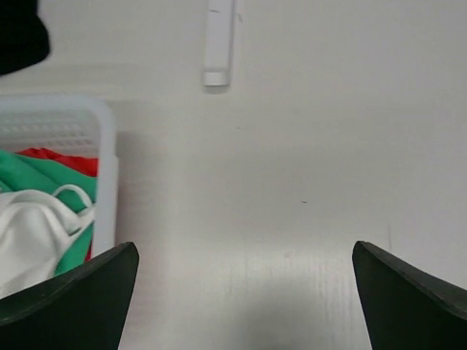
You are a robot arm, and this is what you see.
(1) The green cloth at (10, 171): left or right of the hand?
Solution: Left
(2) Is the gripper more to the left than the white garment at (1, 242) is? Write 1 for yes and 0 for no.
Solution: 0
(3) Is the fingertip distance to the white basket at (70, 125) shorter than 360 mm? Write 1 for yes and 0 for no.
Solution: 1
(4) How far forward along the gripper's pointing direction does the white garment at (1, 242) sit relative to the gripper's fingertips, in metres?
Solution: 0.084 m
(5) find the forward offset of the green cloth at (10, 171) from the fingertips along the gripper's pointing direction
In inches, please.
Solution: 6.0 in
